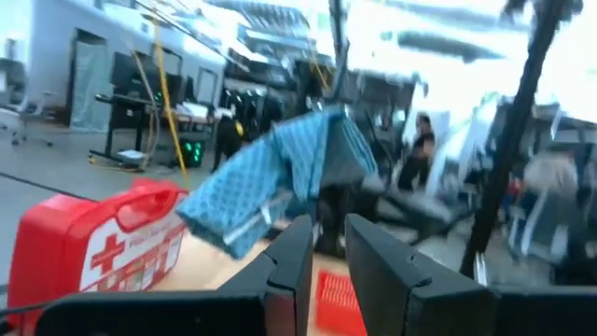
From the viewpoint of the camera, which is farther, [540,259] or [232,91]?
[232,91]

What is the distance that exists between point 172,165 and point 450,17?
4613 millimetres

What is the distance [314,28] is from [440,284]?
17.481 feet

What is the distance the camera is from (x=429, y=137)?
445.9cm

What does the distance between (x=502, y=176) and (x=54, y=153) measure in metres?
4.912

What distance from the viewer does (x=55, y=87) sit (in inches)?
190.01

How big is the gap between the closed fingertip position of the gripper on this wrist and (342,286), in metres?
0.515

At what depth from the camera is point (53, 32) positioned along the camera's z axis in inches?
180.81

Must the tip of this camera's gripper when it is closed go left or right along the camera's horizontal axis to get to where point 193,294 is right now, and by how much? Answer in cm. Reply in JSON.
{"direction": "left", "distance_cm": 2.2}

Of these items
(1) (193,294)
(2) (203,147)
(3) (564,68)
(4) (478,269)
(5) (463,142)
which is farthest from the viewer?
(2) (203,147)

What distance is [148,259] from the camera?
46.2 cm

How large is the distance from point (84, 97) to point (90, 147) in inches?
45.55

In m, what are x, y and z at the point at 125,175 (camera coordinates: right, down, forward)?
(-2.189, 0.047, 3.745)

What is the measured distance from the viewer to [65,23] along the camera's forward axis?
15.487 feet

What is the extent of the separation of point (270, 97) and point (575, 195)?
421.1cm

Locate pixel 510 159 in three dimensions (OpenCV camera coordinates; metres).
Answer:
(0.488, -0.028, 0.696)

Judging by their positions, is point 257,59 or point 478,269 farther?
point 257,59

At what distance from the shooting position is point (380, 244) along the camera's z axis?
7.9 cm

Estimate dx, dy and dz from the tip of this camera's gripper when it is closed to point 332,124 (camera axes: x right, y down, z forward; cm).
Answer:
(3.5, -8.6, 32.5)

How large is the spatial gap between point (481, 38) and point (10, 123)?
678.8 cm

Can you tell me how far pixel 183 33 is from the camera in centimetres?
506.9

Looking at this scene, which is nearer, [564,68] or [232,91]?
[564,68]

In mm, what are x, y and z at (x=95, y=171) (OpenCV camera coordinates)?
(-2462, 1, 3591)

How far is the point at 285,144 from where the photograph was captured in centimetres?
42.3

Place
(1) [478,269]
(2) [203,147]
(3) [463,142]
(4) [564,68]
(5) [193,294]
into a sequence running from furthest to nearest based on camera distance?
(2) [203,147], (3) [463,142], (4) [564,68], (1) [478,269], (5) [193,294]

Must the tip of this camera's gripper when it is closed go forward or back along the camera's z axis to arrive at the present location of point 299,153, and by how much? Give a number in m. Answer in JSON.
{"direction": "forward", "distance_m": 0.309}

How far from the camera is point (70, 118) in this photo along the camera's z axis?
514.5 cm
